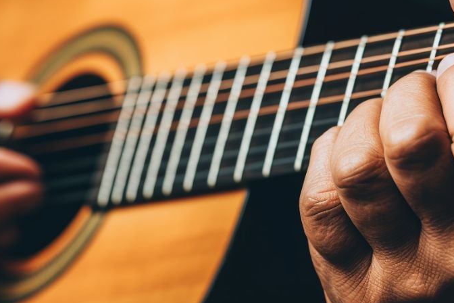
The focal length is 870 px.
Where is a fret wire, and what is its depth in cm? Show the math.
Position in the image: (203, 125)
Opposite edges: (185, 191), (221, 61)
Apparent size = √((221 − 185)² + (191 − 61)²) = 135 px
Physical size ≈ 5.6 cm
Depth = focal length × physical size / apparent size = 870 × 5.6 / 135 = 36.1 cm
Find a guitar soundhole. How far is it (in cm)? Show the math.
Position in the image: (63, 166)
Opposite edges: (29, 256), (94, 76)
Apparent size = √((94 − 29)² + (256 − 76)²) = 191 px
Physical size ≈ 9.7 cm
Depth = focal length × physical size / apparent size = 870 × 9.7 / 191 = 44.2 cm
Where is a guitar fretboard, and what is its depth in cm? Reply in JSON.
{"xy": [300, 105], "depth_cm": 31.8}
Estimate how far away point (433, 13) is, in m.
0.367
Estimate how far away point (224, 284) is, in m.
0.342
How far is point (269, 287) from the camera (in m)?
0.343
